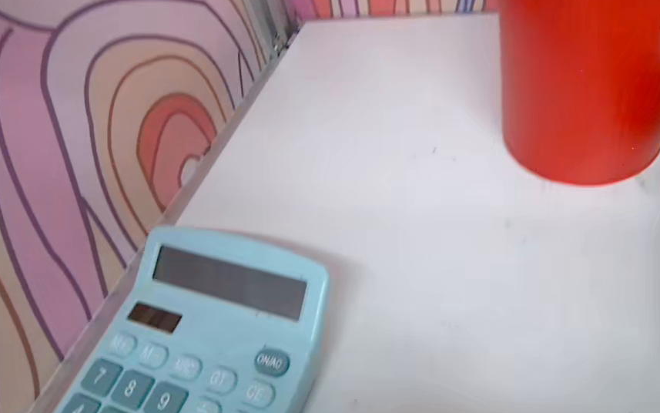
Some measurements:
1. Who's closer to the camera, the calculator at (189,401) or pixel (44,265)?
The calculator at (189,401).
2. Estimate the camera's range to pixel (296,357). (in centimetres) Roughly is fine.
25 centimetres.
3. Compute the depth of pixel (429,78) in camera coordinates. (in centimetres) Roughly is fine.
42 centimetres.
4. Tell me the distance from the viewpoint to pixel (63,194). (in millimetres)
378 millimetres.
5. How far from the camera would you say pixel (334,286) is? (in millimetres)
302 millimetres.
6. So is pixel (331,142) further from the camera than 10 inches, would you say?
Yep.
